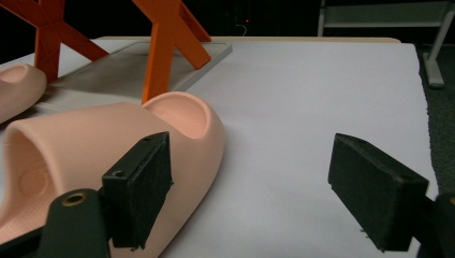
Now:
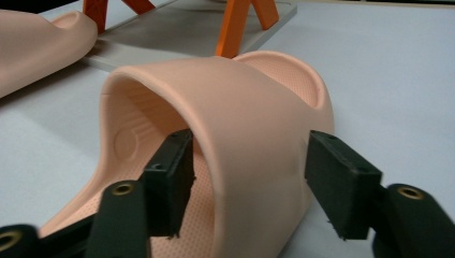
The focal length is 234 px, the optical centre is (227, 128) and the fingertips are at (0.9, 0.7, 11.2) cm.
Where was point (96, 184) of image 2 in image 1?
[1, 219]
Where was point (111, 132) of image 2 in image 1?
[14, 174]
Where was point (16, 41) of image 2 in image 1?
out of view
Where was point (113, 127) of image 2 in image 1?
[16, 169]
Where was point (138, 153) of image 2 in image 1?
[48, 189]
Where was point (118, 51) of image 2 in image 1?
[66, 96]
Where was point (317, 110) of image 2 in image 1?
[196, 139]
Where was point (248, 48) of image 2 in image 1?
[178, 88]
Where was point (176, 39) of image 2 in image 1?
[120, 82]
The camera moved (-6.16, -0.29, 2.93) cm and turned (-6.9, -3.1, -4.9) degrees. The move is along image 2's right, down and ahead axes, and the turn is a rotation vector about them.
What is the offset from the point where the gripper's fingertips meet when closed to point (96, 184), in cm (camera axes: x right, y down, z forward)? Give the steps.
In image 1: (1, 219)
Lens distortion: small
Corrected for the turn = (1, 219) rotated by (6.9, 3.1, 4.9) degrees = (26, 167)
Shift in x = 26 - 96 = -70 px
Pixels from centre = 26 - 227 = -201 px
Depth = (focal length * move right - pixels from centre * move ahead) / shift = (234 * (-6.16) - (-201) * 2.93) / (-70) = (-1441.44 - (-588.93)) / (-70) = -852.51 / (-70) = 12.2 cm
Right of the camera = (x - centre x) * depth / focal length = (96 - 227) * 12.2 / 234 = -6.8 cm
Down from the camera = (y - centre y) * depth / focal length = (184 - 128) * 12.2 / 234 = 2.9 cm
Offset = (right, down, depth) - fingertips = (-6.8, 2.9, 12.2) - (0.9, 0.7, 11.2) = (-7.7, 2.2, 1.0) cm
Between the fingers? no
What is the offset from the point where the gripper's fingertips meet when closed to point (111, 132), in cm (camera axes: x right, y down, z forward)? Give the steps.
In image 1: (14, 174)
Lens distortion: small
Corrected for the turn = (14, 174) rotated by (6.9, 3.1, 4.9) degrees = (37, 127)
Shift in x = 37 - 111 = -74 px
Pixels from centre = 37 - 227 = -190 px
Depth = (focal length * move right - pixels from centre * move ahead) / shift = (234 * (-6.16) - (-190) * 2.93) / (-74) = (-1441.44 - (-556.7)) / (-74) = -884.74 / (-74) = 12.0 cm
Right of the camera = (x - centre x) * depth / focal length = (111 - 227) * 12.0 / 234 = -5.9 cm
Down from the camera = (y - centre y) * depth / focal length = (132 - 128) * 12.0 / 234 = 0.2 cm
Offset = (right, down, depth) - fingertips = (-5.9, 0.2, 12.0) - (0.9, 0.7, 11.2) = (-6.8, -0.5, 0.8) cm
Between the fingers? no
